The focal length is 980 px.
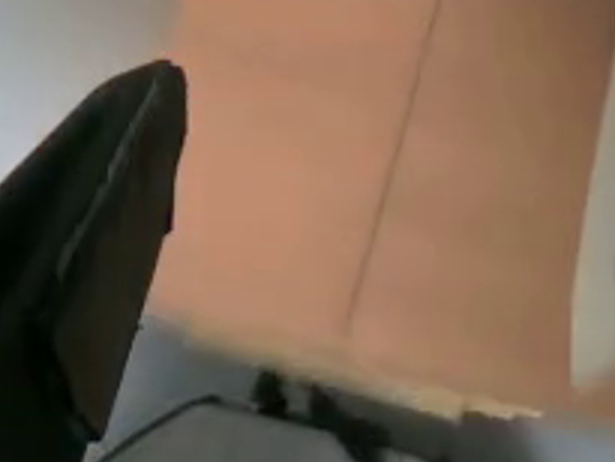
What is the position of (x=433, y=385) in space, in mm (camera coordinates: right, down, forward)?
(47, 56, 363)

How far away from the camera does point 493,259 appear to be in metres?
0.36

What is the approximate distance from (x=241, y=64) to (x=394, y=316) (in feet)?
0.41

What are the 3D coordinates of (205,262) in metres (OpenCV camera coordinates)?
(-0.038, 0.011, 0.400)

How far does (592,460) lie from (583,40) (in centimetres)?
80.6

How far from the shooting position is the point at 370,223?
383 millimetres

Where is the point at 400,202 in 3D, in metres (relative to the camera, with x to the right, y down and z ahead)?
(0.037, -0.011, 0.381)

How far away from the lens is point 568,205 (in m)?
0.36

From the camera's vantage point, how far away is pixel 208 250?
401 millimetres

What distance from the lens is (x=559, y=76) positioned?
0.37 m

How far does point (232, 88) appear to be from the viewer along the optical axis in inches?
16.28

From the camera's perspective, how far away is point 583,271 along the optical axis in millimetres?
347

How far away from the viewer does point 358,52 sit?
1.311 feet

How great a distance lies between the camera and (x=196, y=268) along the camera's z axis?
401mm

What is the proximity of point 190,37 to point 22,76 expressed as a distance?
85mm
